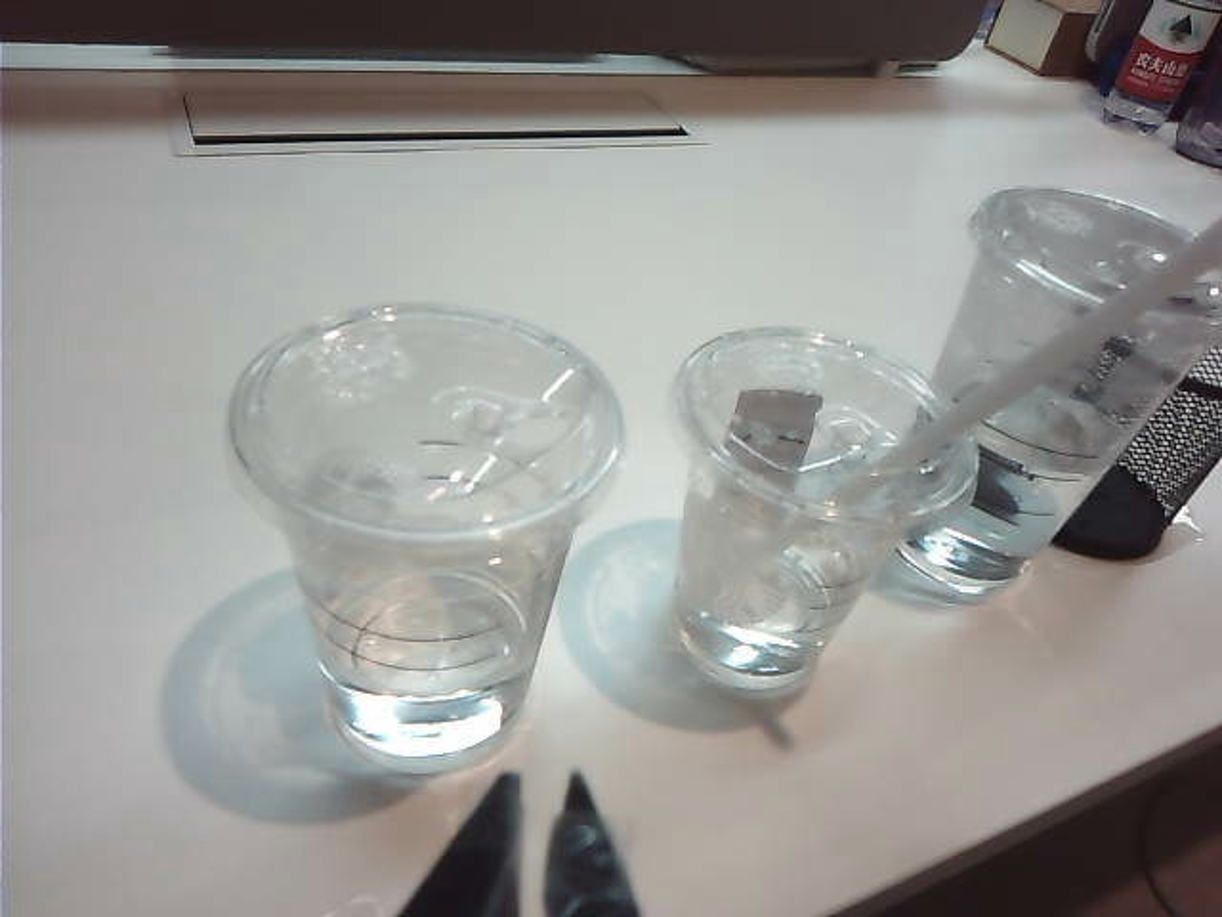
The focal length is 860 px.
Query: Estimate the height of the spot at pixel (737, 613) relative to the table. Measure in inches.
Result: 1.8 in
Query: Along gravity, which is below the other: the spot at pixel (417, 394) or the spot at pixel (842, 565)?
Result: the spot at pixel (842, 565)
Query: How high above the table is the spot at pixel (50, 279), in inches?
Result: 0.0 in
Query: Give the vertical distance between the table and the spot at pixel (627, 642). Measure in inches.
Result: 0.0 in
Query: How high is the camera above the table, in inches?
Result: 10.3 in
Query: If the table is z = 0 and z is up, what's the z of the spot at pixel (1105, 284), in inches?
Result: 5.7 in
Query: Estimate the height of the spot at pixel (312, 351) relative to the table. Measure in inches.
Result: 4.9 in
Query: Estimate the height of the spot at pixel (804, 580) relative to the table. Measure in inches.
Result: 2.8 in
